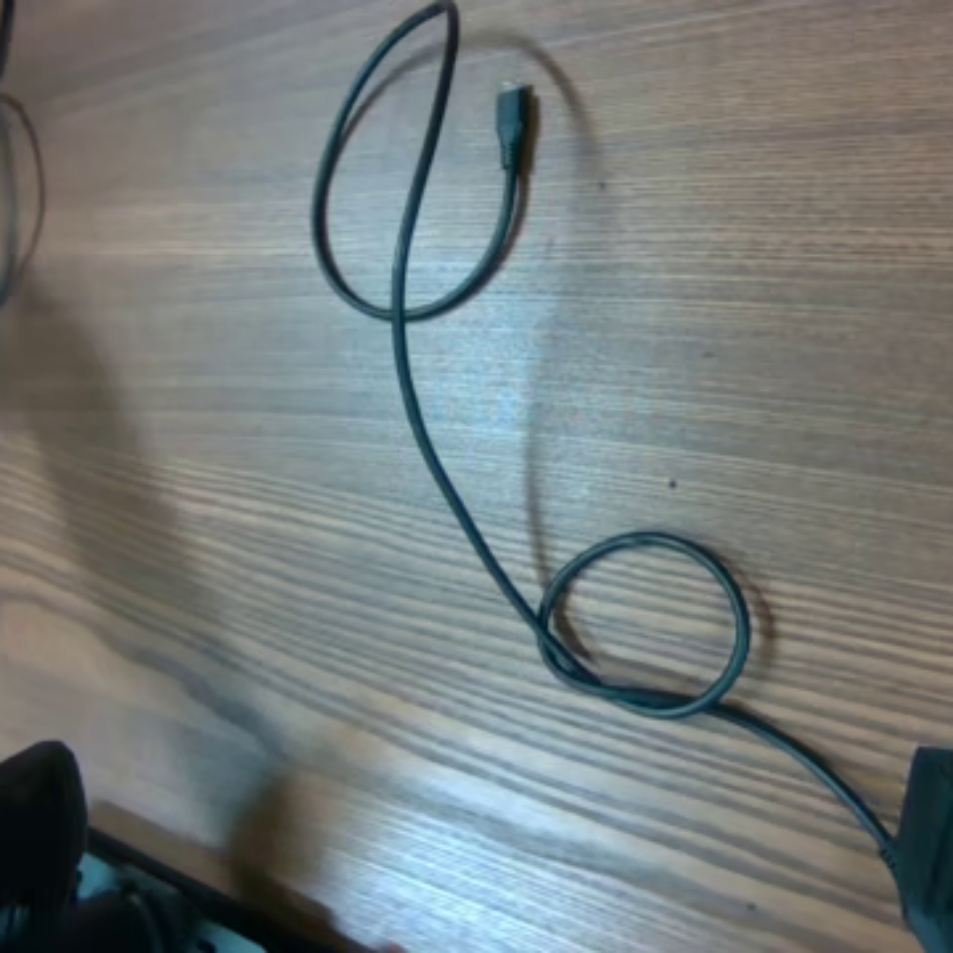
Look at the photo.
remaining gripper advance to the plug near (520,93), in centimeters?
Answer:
Approx. 37.2 centimeters.
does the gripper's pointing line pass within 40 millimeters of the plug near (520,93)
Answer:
No.
